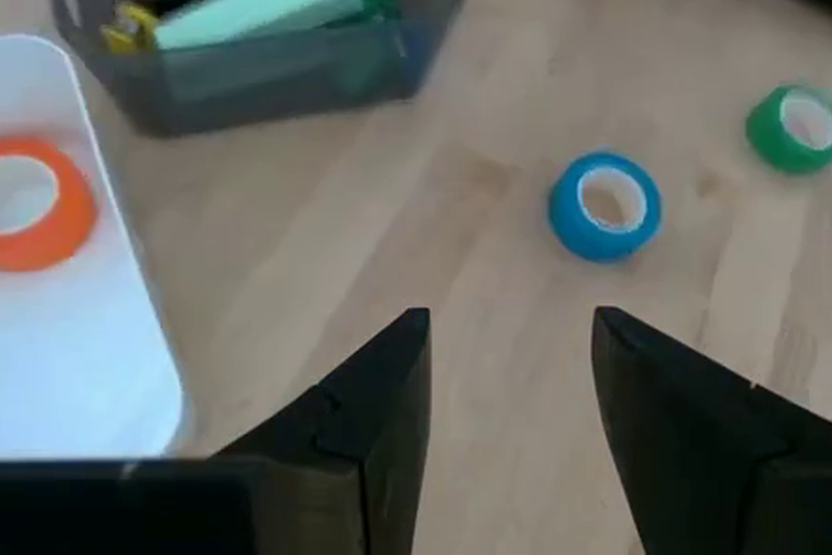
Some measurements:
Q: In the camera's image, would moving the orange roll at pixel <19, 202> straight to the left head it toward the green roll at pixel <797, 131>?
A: No.
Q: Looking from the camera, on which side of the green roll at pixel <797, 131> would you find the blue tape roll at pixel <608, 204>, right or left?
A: Left.
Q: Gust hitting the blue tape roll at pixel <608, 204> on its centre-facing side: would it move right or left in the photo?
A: Right.
